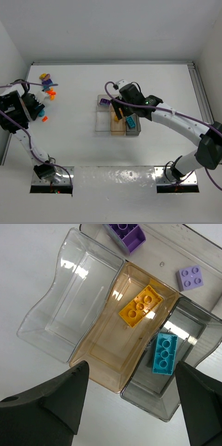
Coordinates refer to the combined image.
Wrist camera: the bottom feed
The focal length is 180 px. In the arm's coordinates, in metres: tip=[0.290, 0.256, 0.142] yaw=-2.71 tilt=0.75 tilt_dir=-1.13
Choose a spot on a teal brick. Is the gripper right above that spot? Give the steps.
Teal brick: pixel (164, 354)
Going straight down, the gripper lands at: (133, 341)
Error right in the image ~ 0.049 m
Error up in the image ~ -0.018 m
Image right, in the arm's axes = (cos(yaw), sin(yaw)) = (cos(-2.71), sin(-2.71)) = (-0.908, -0.418)
Image up, in the arm's axes = (-sin(yaw), cos(yaw)) = (0.418, -0.908)
Move = error right * image right + error up * image up = 0.049 * (-0.908, -0.418) + (-0.018) * (0.418, -0.908) = (-0.052, -0.004) m
Goal = tip + move = (0.290, 0.256) + (-0.052, -0.004) = (0.238, 0.252) m
Length of the move = sqrt((-0.052)**2 + (-0.004)**2) = 0.052 m
Lined up (within 0.02 m)? 0.052 >= 0.02, so no
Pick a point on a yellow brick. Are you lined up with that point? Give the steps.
Yellow brick: pixel (140, 306)
Going straight down, the gripper lands at: (133, 341)
Error right in the image ~ 0.012 m
Error up in the image ~ 0.056 m
Image right, in the arm's axes = (cos(yaw), sin(yaw)) = (cos(-2.71), sin(-2.71)) = (-0.908, -0.418)
Image up, in the arm's axes = (-sin(yaw), cos(yaw)) = (0.418, -0.908)
Move = error right * image right + error up * image up = 0.012 * (-0.908, -0.418) + 0.056 * (0.418, -0.908) = (0.013, -0.056) m
Goal = tip + move = (0.290, 0.256) + (0.013, -0.056) = (0.303, 0.200) m
Length of the move = sqrt(0.013**2 + (-0.056)**2) = 0.057 m
Lined up (within 0.02 m)? 0.057 >= 0.02, so no
